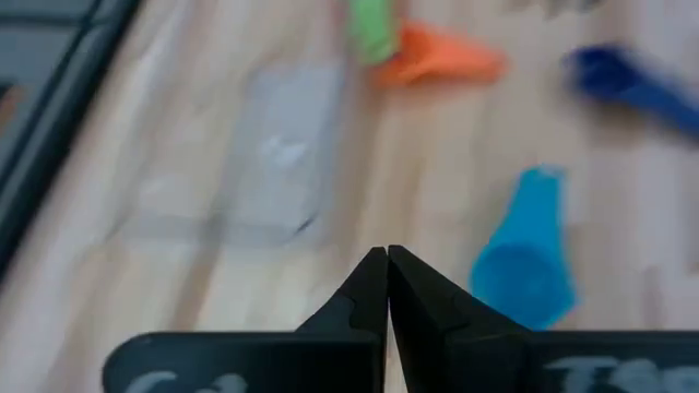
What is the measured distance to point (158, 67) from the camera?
0.426 metres

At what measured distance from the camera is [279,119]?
14.63 inches

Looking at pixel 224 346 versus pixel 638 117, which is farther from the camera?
pixel 638 117

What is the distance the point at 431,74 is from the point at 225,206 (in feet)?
0.805

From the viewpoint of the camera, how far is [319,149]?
35.2 cm

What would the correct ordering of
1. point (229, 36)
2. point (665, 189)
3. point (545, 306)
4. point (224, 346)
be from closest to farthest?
point (224, 346) → point (545, 306) → point (665, 189) → point (229, 36)

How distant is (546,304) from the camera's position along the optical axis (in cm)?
25.2

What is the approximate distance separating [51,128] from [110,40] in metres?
0.130

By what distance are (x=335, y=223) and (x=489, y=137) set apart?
0.533 feet

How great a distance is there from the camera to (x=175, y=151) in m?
0.382

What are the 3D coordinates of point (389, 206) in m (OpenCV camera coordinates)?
(0.033, 0.006, 0.321)

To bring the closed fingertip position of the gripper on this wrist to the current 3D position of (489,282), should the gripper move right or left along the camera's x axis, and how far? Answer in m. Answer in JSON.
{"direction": "right", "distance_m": 0.096}

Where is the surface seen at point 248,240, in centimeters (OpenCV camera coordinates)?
(-9.9, 3.9, 33.4)

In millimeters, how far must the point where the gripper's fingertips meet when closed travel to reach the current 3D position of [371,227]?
208

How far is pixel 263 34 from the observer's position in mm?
414

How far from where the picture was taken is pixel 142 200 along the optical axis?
369 mm

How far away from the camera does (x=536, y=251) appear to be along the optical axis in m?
0.254

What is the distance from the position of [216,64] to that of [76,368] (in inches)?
13.35

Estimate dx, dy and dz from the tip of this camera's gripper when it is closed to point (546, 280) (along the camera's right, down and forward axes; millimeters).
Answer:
(129, 39, 143)

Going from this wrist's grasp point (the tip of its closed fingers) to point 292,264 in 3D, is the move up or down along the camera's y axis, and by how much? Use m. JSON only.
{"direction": "down", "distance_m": 0.039}

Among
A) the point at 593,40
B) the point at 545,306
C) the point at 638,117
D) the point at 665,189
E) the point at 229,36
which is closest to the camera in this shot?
the point at 545,306

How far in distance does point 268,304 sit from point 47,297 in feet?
0.776

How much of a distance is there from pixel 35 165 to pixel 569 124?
1.799 ft

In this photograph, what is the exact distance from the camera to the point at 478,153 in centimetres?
32.2

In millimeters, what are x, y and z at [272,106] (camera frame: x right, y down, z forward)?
(-86, -100, 378)

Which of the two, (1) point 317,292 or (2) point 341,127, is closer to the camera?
(1) point 317,292

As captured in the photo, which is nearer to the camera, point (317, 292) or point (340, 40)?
point (317, 292)
